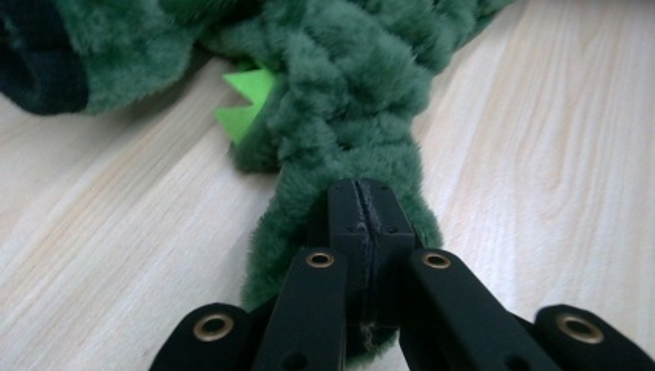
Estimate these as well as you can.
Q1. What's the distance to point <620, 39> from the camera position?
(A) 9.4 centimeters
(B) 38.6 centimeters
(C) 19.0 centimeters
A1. C

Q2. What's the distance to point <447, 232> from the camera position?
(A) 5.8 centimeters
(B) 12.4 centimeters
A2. B

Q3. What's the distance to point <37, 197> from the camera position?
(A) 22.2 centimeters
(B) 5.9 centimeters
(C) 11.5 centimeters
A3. C

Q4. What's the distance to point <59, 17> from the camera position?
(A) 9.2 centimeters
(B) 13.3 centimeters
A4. A

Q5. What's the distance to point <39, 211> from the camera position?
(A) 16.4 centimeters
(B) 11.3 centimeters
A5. B

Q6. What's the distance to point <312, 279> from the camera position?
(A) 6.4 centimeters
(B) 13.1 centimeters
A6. A

